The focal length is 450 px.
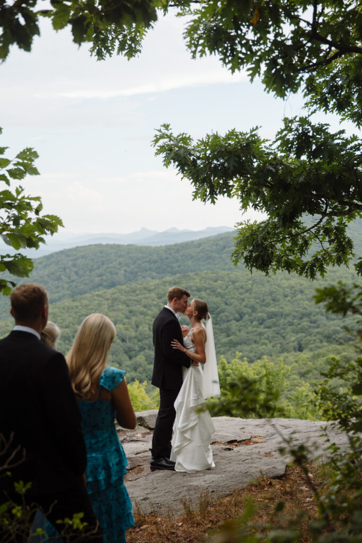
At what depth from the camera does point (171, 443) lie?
5.94 metres

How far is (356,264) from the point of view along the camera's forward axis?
5.52m

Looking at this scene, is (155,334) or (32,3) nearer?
(32,3)

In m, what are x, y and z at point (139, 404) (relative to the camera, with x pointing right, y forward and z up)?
(-1.60, 17.25, -5.10)

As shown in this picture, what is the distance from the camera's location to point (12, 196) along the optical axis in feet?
9.05

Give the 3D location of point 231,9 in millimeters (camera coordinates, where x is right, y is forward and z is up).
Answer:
(323, 2863, 1665)

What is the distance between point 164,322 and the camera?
5.60 m

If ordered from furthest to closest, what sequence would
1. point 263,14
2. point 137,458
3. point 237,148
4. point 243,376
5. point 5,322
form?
point 5,322
point 137,458
point 237,148
point 263,14
point 243,376

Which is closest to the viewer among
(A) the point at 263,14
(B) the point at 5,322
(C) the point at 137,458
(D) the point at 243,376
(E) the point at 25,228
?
(D) the point at 243,376

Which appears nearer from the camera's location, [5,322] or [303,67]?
[303,67]

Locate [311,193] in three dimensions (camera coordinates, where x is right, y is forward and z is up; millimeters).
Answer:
(1486, 5117, 887)

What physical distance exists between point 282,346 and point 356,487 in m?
51.0

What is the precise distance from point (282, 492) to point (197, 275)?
212 feet

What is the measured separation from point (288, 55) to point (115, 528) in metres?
3.70

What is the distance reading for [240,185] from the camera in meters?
5.78

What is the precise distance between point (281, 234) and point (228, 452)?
321cm

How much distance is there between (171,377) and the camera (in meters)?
5.77

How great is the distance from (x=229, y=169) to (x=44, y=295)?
130 inches

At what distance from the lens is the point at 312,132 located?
4801 millimetres

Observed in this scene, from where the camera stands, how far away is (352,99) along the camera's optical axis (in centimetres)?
536

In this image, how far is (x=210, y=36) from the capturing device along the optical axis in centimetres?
375

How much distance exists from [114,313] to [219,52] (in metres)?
61.0
